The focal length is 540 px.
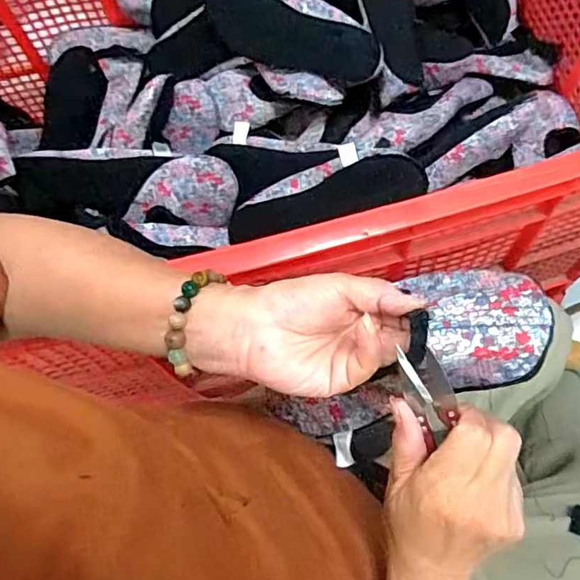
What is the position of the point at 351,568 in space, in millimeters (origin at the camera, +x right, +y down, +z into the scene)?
(42, 180, 346)

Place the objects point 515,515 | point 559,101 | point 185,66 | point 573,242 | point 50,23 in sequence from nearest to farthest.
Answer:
point 515,515 < point 573,242 < point 559,101 < point 185,66 < point 50,23

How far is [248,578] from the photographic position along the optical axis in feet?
0.871

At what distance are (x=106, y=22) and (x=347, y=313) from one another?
2.862 feet

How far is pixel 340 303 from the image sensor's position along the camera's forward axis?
1.009ft

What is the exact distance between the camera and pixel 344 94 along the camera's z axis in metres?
0.781

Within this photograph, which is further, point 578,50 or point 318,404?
point 578,50

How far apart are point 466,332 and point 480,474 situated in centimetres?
7.6

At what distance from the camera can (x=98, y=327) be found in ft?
1.131

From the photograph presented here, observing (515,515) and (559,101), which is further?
(559,101)

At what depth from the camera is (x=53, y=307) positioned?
1.171ft

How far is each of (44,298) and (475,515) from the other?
11.23 inches

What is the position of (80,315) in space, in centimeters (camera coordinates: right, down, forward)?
(-12.3, 1.5, 34.8)

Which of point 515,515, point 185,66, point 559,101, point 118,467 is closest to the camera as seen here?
point 118,467

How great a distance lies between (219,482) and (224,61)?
706 millimetres

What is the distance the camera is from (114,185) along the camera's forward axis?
76.1 cm

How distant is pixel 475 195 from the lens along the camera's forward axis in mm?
435

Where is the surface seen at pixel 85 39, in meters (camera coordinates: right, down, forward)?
(-0.343, -0.432, 0.991)

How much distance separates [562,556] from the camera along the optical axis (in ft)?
1.492

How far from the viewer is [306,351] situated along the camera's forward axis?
31.2 centimetres

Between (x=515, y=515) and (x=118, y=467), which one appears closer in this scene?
(x=118, y=467)

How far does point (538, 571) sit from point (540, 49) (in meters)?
0.712

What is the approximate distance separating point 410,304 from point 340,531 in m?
0.168
